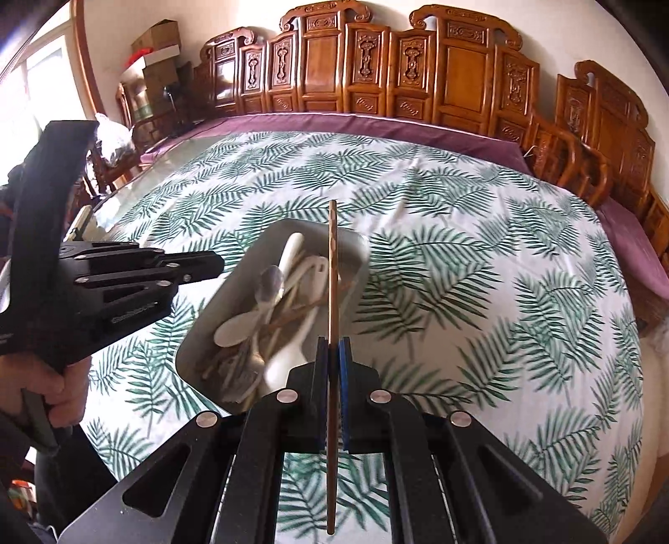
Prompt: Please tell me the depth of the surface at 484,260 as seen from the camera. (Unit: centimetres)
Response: I'd estimate 30.3 cm.

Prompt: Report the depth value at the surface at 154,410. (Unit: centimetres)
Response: About 20.9 cm.

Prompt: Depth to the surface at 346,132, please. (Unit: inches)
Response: I'd estimate 35.0 in.

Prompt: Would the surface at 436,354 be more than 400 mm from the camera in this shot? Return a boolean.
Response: false

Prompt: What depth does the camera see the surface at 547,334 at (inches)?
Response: That's 8.9 in.

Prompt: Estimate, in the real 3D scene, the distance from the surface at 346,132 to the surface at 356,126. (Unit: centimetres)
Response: 8.0 cm or so.

